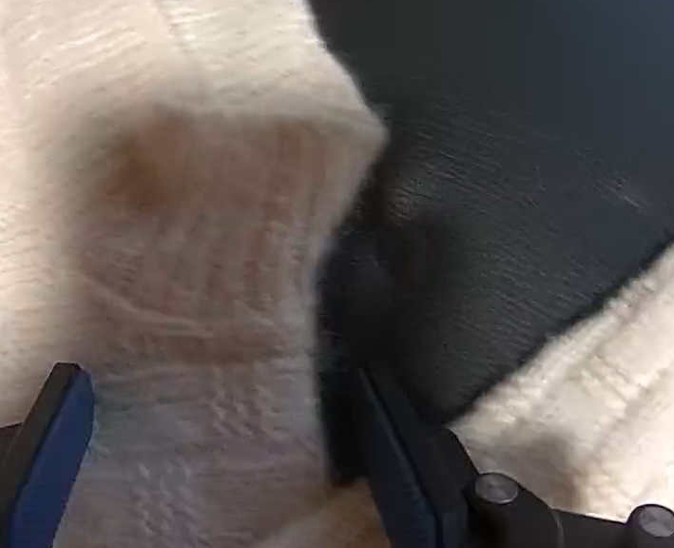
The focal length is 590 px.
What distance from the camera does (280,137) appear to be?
11.7 centimetres

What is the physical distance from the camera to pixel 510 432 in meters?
0.11

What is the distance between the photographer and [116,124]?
11.7 cm

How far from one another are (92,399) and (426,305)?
6.8 centimetres

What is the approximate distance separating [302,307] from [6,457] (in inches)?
2.38

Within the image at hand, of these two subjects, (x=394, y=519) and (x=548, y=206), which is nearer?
(x=394, y=519)

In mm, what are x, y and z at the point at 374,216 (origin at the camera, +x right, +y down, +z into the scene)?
(7, -11, 118)

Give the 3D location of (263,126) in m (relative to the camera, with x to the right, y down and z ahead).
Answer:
(-0.015, -0.030, 0.117)

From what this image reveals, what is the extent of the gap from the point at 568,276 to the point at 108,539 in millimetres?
107

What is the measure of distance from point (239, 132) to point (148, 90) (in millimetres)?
23

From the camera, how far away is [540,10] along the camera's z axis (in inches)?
5.07

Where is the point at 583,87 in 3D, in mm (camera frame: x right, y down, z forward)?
(59, -41, 125)

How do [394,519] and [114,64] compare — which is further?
[114,64]

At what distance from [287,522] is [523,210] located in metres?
0.08

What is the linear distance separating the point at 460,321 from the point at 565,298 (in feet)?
0.08

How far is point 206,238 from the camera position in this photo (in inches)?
4.51

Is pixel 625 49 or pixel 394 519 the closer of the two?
pixel 394 519

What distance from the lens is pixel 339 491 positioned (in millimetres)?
109

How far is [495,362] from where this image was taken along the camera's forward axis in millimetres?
113

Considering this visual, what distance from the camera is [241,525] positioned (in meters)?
0.11

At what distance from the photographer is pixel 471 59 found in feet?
0.41
